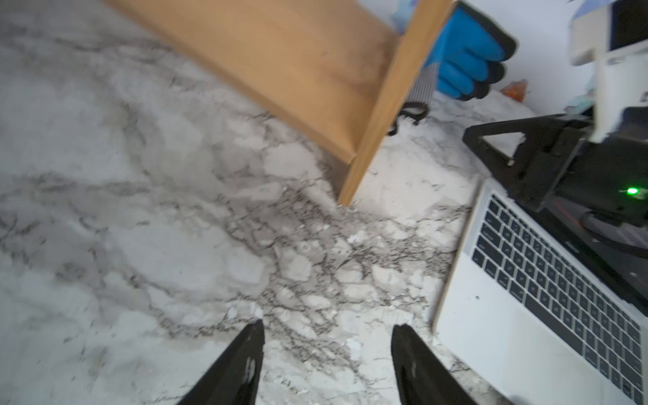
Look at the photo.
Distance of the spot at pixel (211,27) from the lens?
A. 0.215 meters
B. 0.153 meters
B.
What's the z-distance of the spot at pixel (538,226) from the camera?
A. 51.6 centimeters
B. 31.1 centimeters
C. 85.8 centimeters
B.
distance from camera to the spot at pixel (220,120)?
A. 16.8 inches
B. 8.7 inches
B.
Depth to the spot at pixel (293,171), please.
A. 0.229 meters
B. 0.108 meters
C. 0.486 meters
A.
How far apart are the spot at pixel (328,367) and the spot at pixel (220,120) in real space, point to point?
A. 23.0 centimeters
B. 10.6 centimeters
A.
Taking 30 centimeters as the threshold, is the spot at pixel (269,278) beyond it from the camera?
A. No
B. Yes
A.
